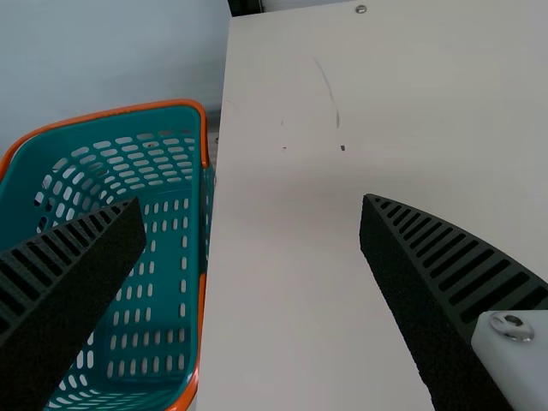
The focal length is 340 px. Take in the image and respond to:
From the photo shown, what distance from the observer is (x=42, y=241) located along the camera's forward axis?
9.2 cm

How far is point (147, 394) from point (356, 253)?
336mm

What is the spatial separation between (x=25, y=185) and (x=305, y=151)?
0.371 m

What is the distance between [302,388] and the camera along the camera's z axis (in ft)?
0.808

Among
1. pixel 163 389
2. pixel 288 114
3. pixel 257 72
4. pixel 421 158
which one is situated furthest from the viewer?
pixel 163 389

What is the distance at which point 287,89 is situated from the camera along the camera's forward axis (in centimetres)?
37.5

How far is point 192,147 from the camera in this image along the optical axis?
0.516 meters

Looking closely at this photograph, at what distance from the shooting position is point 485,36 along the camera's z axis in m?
0.368

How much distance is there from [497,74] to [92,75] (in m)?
0.614

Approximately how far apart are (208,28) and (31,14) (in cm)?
25.7

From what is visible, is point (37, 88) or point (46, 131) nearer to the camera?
point (46, 131)

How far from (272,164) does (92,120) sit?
296mm

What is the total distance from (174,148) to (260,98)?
0.673 ft

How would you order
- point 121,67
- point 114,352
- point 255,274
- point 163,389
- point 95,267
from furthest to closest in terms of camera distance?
point 121,67 → point 114,352 → point 163,389 → point 255,274 → point 95,267

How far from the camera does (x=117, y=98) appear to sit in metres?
0.638

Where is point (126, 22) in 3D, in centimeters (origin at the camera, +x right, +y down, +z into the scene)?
(-22.5, -27.0, 50.2)

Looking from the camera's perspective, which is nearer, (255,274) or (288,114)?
(255,274)

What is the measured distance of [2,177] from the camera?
0.416 m

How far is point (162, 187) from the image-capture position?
1.972 ft

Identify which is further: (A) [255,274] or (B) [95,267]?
(A) [255,274]

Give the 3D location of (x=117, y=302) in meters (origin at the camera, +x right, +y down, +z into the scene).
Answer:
(-0.251, 0.164, 0.533)

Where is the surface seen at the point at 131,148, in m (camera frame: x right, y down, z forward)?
(-0.221, -0.081, 0.516)

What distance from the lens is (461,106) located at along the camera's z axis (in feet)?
1.089
